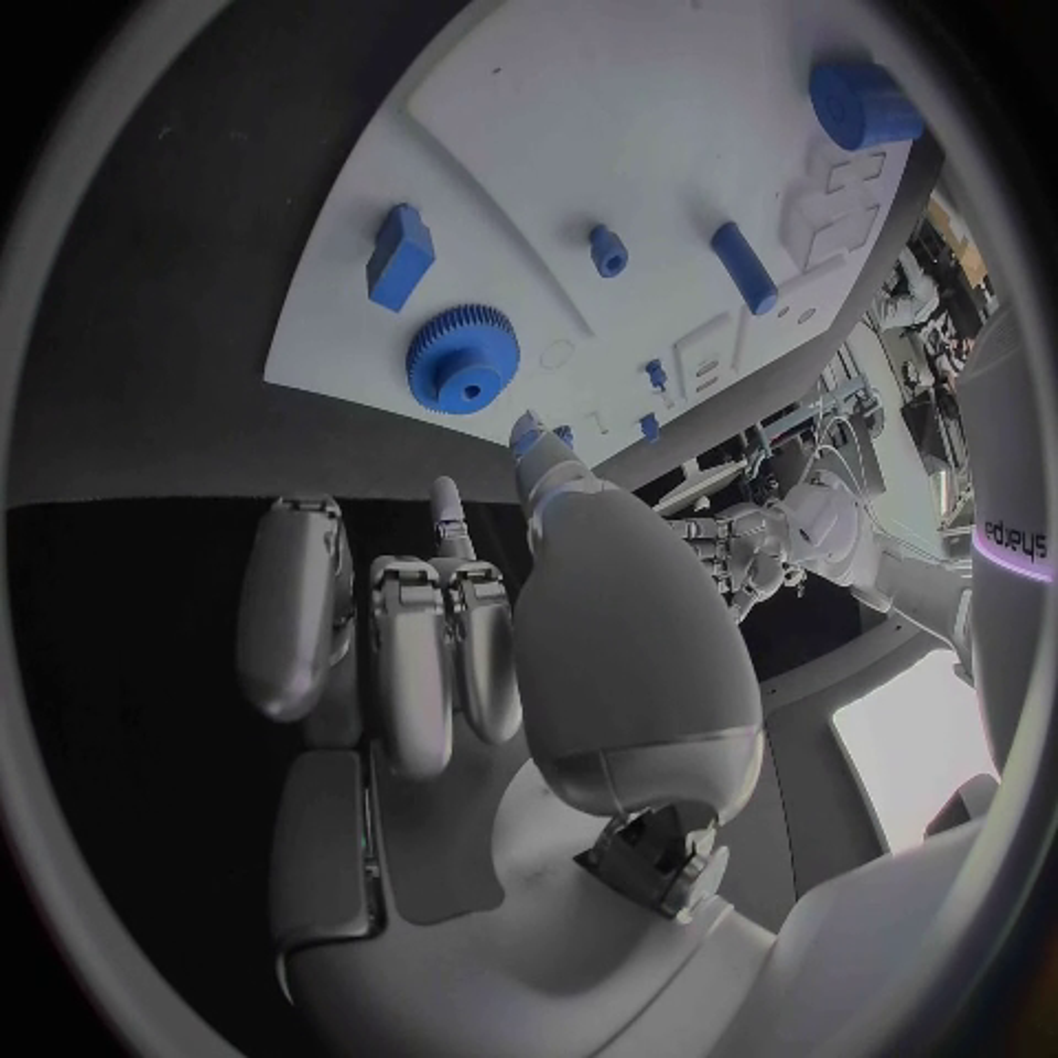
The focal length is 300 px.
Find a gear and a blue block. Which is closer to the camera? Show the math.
Gear: pixel (463, 360), depth ≈ 12.7 cm
Blue block: pixel (400, 252), depth ≈ 6.7 cm
Compare the depths: 6.7 < 12.7
Answer: blue block
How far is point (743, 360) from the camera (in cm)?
24.1
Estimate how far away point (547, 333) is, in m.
0.155
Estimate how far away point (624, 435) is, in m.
0.347
